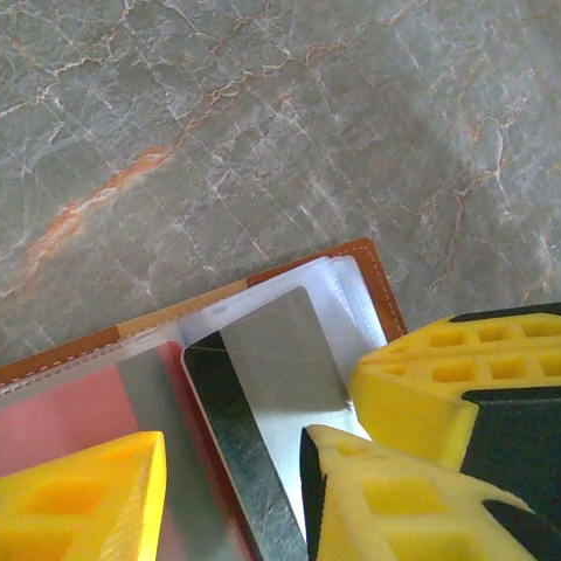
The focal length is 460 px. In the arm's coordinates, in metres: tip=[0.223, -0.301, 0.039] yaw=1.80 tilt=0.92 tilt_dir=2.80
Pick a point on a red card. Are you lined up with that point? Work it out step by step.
Red card: at (44, 426)
Spot straight below the gripper: (178, 446)
Gap right in the picture ≈ -0.032 m
Gap up in the picture ≈ 0.004 m
Picture right, in the arm's axes = (cos(yaw), sin(yaw)) = (cos(1.80), sin(1.80)) = (-0.227, 0.974)
Picture up, in the arm's axes = (-sin(yaw), cos(yaw)) = (-0.974, -0.227)
Move = gap right × picture right + gap up × picture up = -0.032 × (-0.227, 0.974) + 0.004 × (-0.974, -0.227) = (0.003, -0.032) m
New position = tip + move = (0.223, -0.301) + (0.003, -0.032) = (0.226, -0.333) m
Length of the move = √(0.003² + (-0.032)²) = 0.032 m
Lined up (within 0.02 m)? 0.032 ≥ 0.02, so no
